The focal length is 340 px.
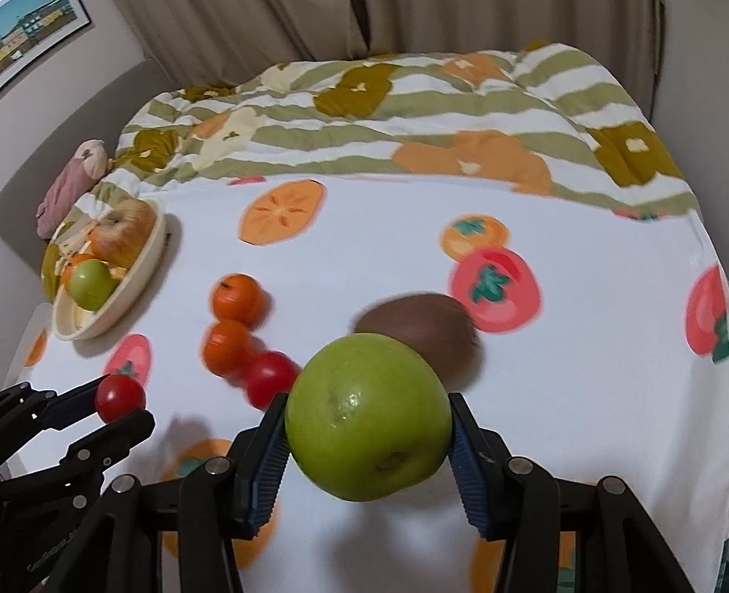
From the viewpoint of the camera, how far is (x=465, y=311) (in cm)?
16.1

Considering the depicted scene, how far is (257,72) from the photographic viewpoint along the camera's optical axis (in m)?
1.222

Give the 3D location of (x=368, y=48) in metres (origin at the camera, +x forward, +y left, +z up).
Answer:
(0.952, -0.012, 0.884)

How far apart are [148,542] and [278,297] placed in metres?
0.194

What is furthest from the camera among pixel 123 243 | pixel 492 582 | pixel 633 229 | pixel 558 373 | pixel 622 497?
pixel 123 243

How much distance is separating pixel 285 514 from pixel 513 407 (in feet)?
0.442

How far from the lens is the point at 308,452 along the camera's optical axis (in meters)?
0.086

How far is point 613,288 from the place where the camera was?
0.173 m

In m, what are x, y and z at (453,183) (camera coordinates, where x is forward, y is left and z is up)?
(0.263, -0.074, 0.095)

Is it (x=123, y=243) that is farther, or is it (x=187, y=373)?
(x=123, y=243)

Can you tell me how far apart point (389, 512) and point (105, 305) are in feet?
0.933

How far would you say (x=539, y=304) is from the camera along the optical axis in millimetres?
182

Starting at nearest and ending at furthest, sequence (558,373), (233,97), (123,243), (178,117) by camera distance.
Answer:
(558,373) → (123,243) → (178,117) → (233,97)

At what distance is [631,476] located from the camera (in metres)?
0.112

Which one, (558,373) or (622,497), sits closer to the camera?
(622,497)

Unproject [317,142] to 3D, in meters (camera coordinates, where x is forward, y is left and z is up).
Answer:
(0.716, 0.109, 0.358)

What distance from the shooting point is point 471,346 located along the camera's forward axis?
0.154 m

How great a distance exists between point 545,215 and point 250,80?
155.3 cm

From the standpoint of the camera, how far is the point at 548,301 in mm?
182

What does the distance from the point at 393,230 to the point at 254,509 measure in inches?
8.29

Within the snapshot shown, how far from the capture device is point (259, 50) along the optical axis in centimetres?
108.1

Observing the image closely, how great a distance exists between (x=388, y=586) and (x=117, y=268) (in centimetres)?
40.7

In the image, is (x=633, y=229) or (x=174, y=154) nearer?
(x=633, y=229)
